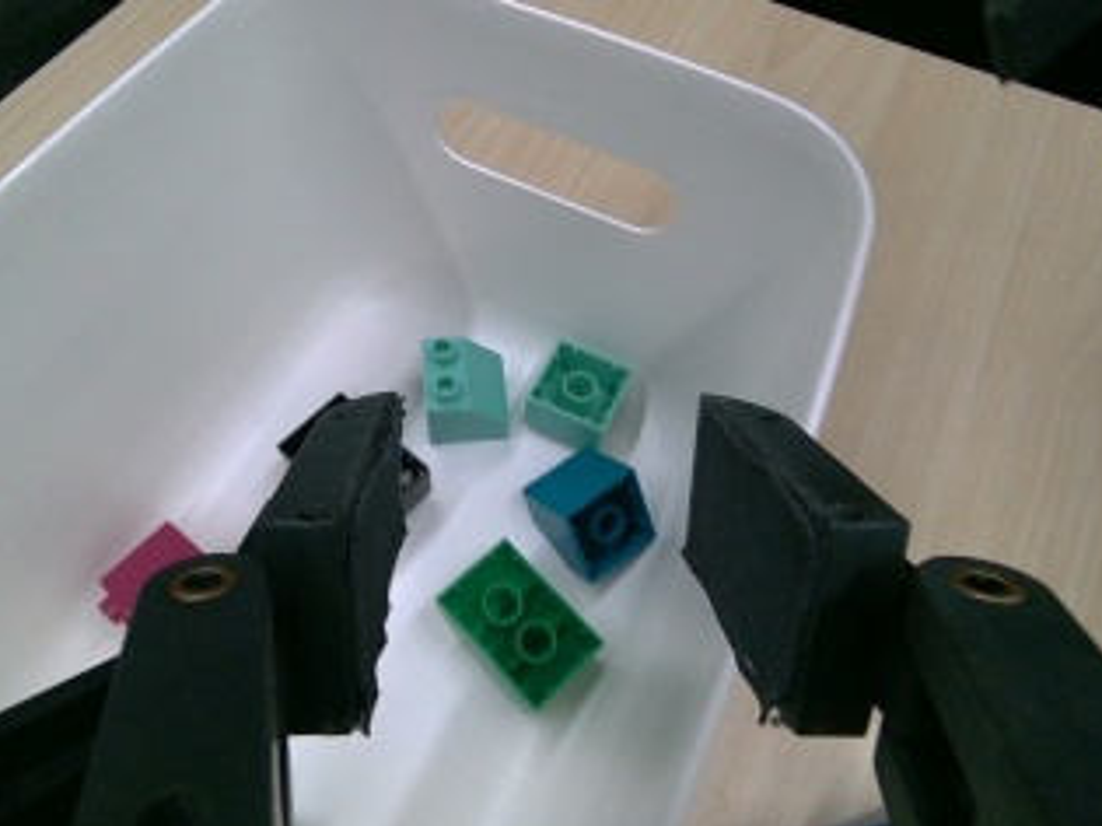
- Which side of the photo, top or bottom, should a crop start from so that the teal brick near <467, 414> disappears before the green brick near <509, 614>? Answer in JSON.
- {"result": "top"}
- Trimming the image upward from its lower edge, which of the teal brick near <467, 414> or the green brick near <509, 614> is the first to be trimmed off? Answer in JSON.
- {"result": "the green brick"}
